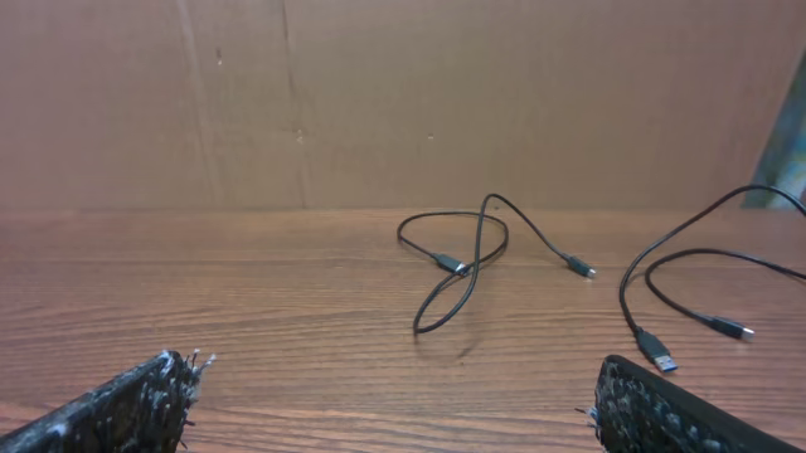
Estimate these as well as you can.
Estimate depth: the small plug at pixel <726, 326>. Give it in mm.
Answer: 367
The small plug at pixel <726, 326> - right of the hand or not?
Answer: Yes.
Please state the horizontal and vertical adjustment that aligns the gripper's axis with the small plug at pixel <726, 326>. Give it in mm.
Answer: right 295 and down 166
